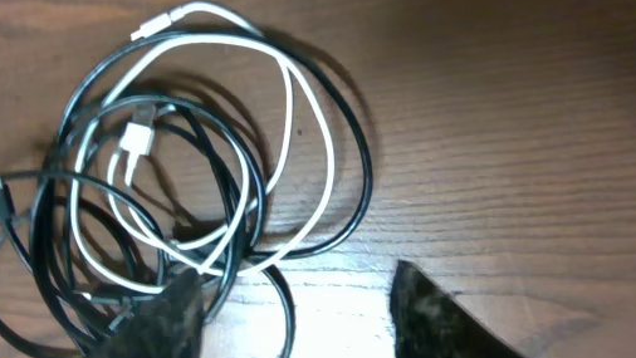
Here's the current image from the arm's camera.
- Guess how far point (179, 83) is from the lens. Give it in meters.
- 0.217 meters
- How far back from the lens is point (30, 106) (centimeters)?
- 23.2 centimeters
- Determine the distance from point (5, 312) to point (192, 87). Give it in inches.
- 7.8 inches
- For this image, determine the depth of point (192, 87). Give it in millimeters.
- 216 millimeters
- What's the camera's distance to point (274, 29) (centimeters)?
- 20.6 centimeters
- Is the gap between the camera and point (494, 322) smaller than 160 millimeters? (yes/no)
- no
